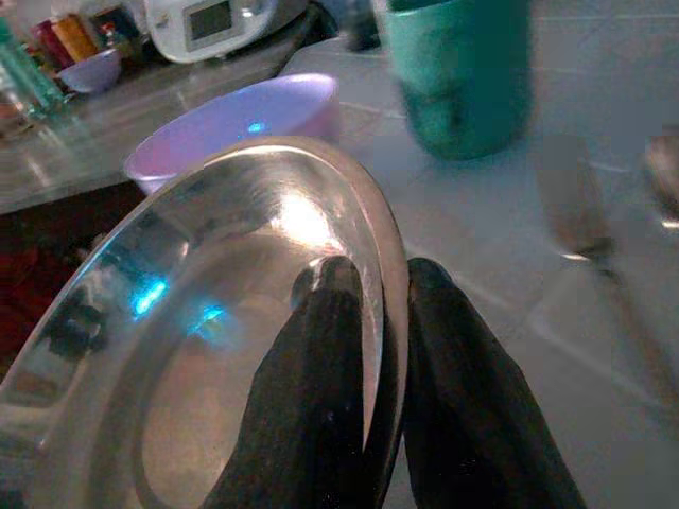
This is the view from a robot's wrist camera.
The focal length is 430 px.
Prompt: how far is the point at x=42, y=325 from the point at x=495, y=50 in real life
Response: 236 mm.

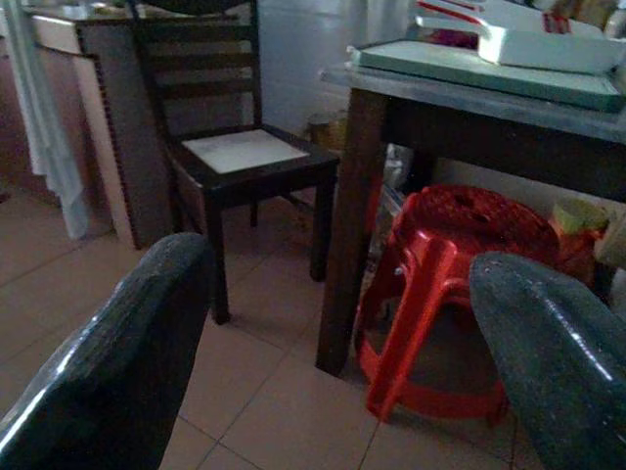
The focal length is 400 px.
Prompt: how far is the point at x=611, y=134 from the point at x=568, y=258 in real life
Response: 641 mm.

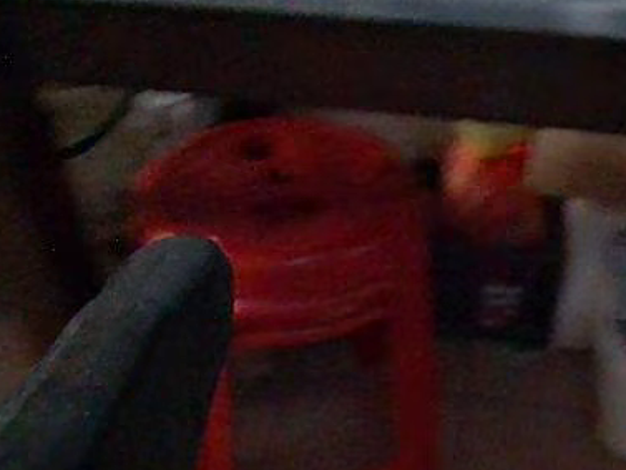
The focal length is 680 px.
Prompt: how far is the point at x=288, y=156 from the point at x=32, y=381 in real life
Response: 728 mm.

